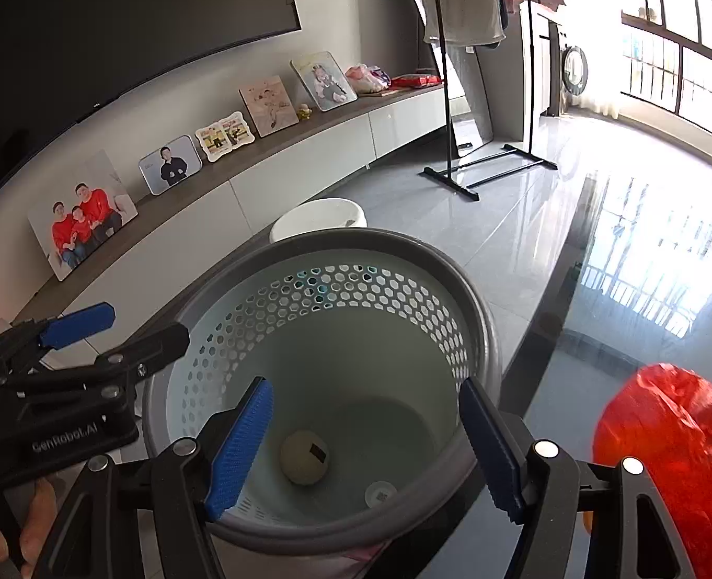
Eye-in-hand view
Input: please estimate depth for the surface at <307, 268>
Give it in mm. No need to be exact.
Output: In this image, the depth of the surface at <307, 268> is roughly 316 mm.
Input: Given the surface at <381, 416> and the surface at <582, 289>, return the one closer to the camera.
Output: Between the surface at <381, 416> and the surface at <582, 289>, the lens is nearest to the surface at <582, 289>.
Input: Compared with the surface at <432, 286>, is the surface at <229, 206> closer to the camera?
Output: no
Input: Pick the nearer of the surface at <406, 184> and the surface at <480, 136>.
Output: In this photo, of the surface at <406, 184> and the surface at <480, 136>, the one closer to the camera is the surface at <406, 184>.
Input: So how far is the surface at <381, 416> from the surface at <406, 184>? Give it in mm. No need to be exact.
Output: Between the surface at <381, 416> and the surface at <406, 184>, the distance is 1121 mm.
